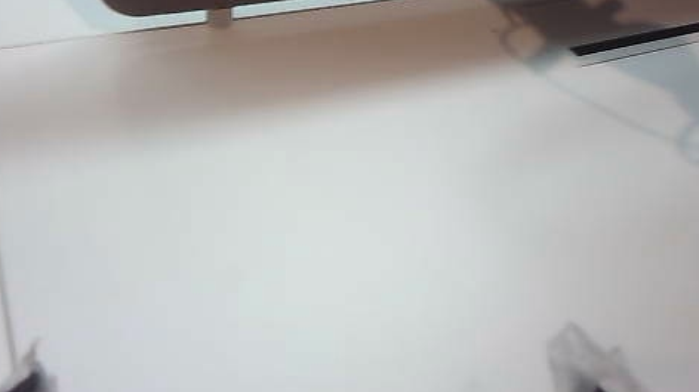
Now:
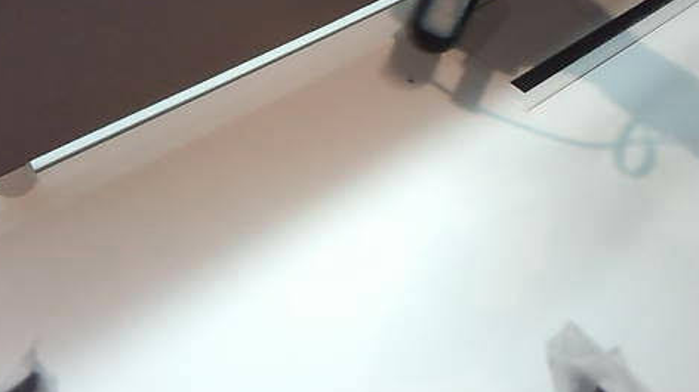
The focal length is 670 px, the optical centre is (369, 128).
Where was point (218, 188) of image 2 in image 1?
[350, 56]
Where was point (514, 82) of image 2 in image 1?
[572, 48]
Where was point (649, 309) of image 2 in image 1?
[635, 189]
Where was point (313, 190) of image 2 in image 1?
[413, 72]
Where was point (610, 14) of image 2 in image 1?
[664, 25]
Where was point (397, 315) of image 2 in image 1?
[457, 148]
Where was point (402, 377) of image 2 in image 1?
[453, 178]
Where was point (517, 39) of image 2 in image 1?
[582, 25]
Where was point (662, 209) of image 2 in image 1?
[662, 142]
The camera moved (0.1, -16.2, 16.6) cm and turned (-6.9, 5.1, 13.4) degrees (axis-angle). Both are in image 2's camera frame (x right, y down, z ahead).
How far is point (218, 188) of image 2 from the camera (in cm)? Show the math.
Match in image 1: (350, 56)
Lens distortion: small
With the camera's turn undone = (350, 56) rotated by (6.9, -5.1, -13.4) degrees = (263, -14)
Shift in y = -14 − 188 = -202 px
Pixels from centre = -14 − 128 = -142 px
Depth = (focal length × move down − pixels from centre × move ahead) ÷ shift = (670 × (-16.2) − (-142) × 16.6) ÷ (-202) = (-10854 − (-2357.2)) ÷ (-202) = -8496.8 ÷ (-202) = 42.1 cm
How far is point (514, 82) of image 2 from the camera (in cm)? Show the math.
Match in image 1: (572, 48)
Lens distortion: small
With the camera's turn undone = (572, 48) rotated by (6.9, -5.1, -13.4) degrees = (480, -71)
Shift in y = -71 − 82 = -153 px
Pixels from centre = -71 − 128 = -199 px
Depth = (focal length × move down − pixels from centre × move ahead) ÷ shift = (670 × (-16.2) − (-199) × 16.6) ÷ (-153) = (-10854 − (-3303.4)) ÷ (-153) = -7550.6 ÷ (-153) = 49.4 cm
